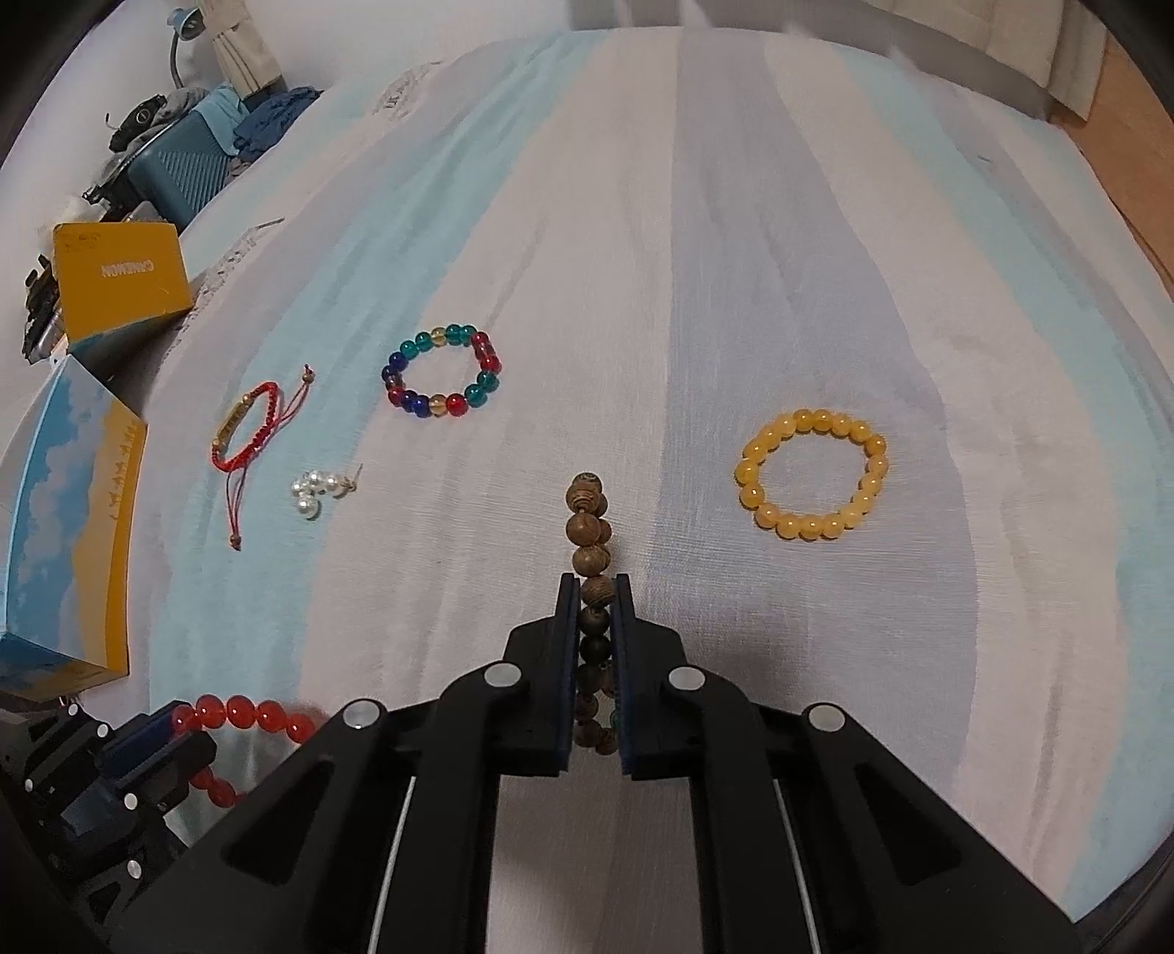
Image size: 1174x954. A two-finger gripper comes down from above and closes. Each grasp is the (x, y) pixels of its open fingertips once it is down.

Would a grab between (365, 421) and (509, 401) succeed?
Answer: No

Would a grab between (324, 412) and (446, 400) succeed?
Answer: No

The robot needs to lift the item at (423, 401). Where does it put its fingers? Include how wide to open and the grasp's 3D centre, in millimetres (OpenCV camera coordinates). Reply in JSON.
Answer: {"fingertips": [[375, 387], [512, 363]], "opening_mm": 81, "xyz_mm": [-84, -54, 221]}

